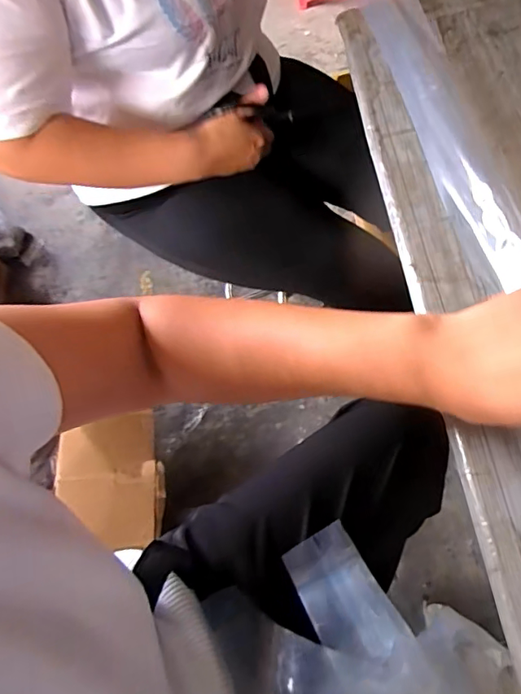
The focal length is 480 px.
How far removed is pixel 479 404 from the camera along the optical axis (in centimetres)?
23.8

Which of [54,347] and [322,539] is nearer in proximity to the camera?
[54,347]

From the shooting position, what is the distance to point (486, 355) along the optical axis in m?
0.234

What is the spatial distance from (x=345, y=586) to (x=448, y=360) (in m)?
0.280

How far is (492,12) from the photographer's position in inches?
18.48

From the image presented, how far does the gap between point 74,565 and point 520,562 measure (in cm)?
26.4

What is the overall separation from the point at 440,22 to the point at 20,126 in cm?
45.7

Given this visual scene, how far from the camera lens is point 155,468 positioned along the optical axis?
924 millimetres

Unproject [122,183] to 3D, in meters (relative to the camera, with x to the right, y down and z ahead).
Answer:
(-0.152, -0.198, 0.637)

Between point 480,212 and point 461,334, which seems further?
point 480,212

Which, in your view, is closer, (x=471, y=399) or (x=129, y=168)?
(x=471, y=399)

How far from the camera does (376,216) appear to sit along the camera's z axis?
754 millimetres

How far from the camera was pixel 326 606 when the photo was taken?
41.7cm

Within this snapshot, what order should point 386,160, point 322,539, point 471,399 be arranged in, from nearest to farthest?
point 471,399, point 386,160, point 322,539

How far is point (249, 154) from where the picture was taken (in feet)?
2.106

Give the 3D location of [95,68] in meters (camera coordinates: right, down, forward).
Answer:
(-0.174, -0.321, 0.611)

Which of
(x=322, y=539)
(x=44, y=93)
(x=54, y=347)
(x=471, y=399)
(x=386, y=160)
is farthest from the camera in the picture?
(x=44, y=93)

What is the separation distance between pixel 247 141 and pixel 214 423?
0.728m

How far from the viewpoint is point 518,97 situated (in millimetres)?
408

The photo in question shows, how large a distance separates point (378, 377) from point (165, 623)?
282 millimetres

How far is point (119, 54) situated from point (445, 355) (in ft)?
1.748

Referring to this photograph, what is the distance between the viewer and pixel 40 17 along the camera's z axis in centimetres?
52.0

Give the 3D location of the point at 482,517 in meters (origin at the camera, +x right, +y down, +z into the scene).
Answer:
(0.138, 0.104, 0.267)
